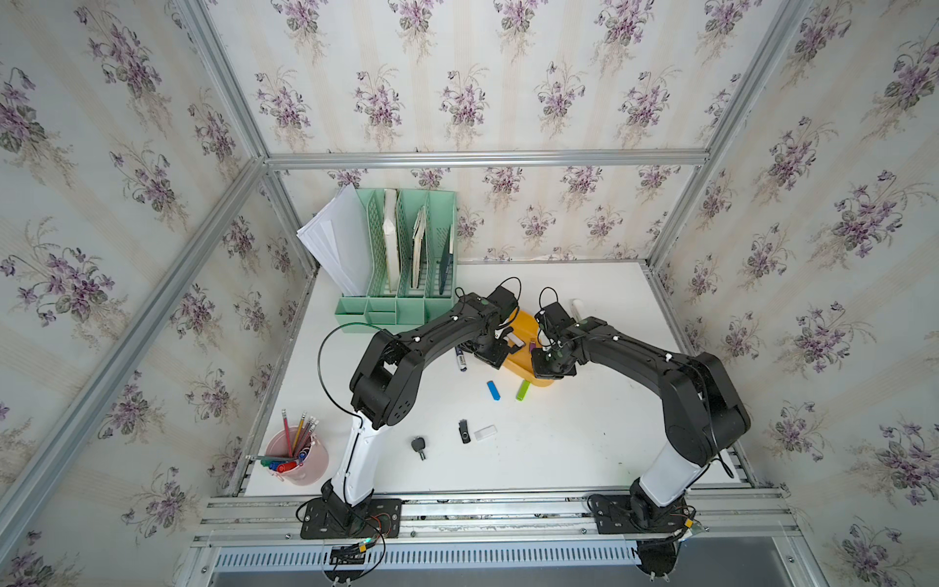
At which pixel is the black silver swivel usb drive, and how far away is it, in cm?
(463, 425), 87.3 cm
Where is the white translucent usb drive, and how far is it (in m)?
(487, 431), 0.867 m
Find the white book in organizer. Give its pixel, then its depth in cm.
(393, 279), 107.5 cm
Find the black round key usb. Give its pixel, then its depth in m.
(417, 444), 0.815 m
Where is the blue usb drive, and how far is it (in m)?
(491, 384), 0.945 m
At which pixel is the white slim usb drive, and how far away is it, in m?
(514, 424), 0.882 m
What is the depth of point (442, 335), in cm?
60.6
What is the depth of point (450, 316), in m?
0.645
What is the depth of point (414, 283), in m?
1.139
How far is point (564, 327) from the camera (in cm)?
74.4
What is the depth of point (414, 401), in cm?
57.1
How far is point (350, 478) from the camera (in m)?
0.611
